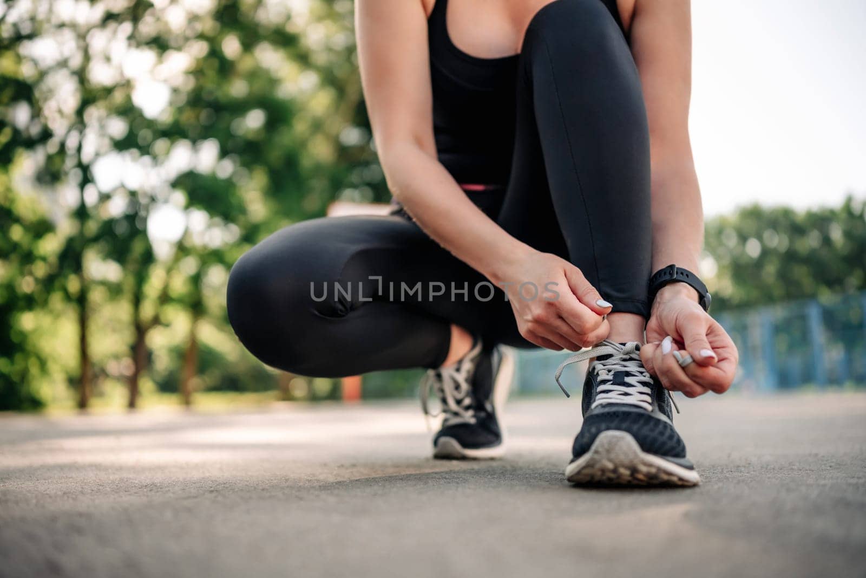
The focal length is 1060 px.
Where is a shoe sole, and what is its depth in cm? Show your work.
Position in the image: (626, 465)
Edges: (571, 463), (699, 476)
Span in pixels = √((699 - 571)² + (476 - 463)²) = 129 px
True span ≈ 10.1 cm
Depth = focal length × true span / span in pixels = 1060 × 10.1 / 129 = 83.0 cm
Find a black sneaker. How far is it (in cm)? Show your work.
Position in the image: (625, 423)
Edges: (597, 345), (648, 484)
Span in pixels = √((648 - 597)² + (484 - 345)²) = 148 px
True span ≈ 11.8 cm
Depth = focal length × true span / span in pixels = 1060 × 11.8 / 148 = 84.5 cm
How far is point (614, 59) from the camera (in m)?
0.979
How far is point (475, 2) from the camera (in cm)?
116.3
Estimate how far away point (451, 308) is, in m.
1.212
